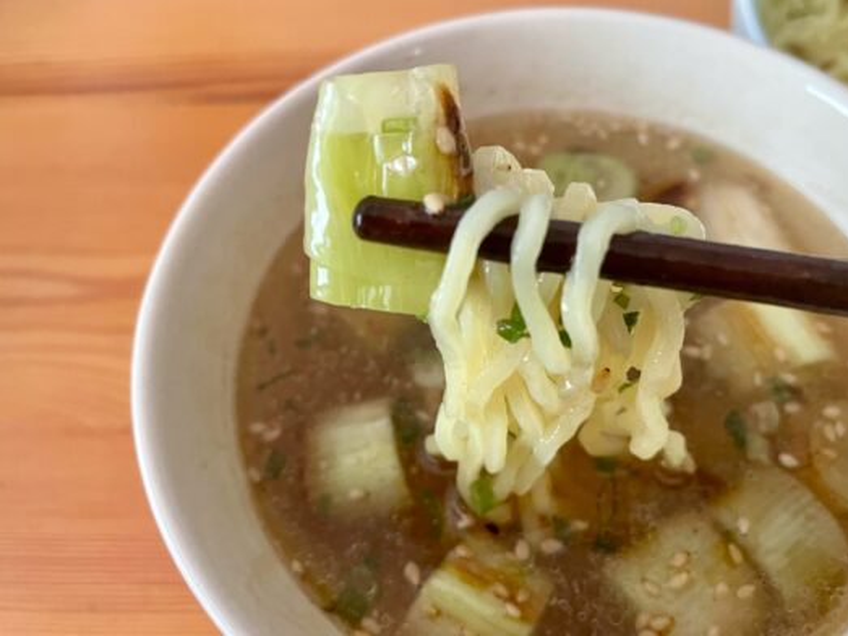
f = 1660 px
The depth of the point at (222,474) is 27.5 centimetres.
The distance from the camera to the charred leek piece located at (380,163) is 23.6 centimetres.
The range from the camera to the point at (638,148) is 32.8 centimetres.
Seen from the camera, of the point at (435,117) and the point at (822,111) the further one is the point at (822,111).
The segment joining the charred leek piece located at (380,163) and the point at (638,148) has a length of 10.2 centimetres.
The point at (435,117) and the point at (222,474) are 7.7 centimetres apart.
